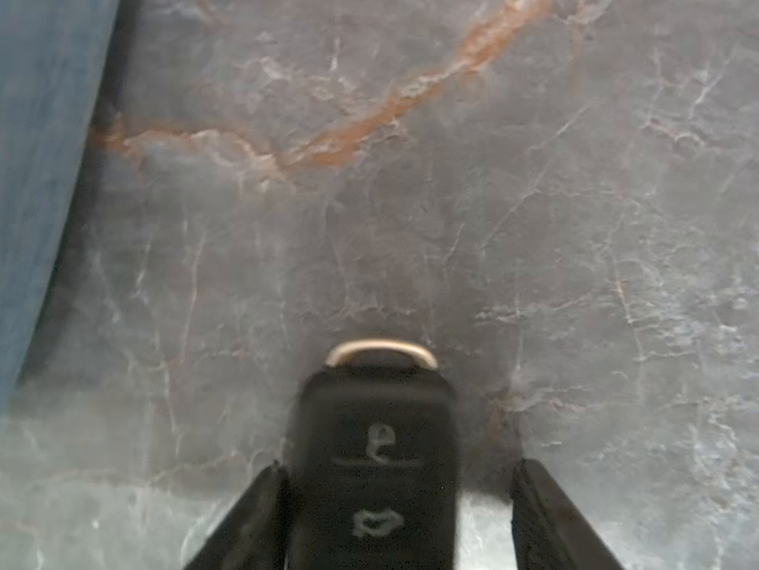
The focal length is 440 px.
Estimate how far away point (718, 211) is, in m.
0.09
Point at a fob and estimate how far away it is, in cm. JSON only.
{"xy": [372, 465], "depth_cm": 7.8}
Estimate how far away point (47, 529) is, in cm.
9.9
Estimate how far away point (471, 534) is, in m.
0.10
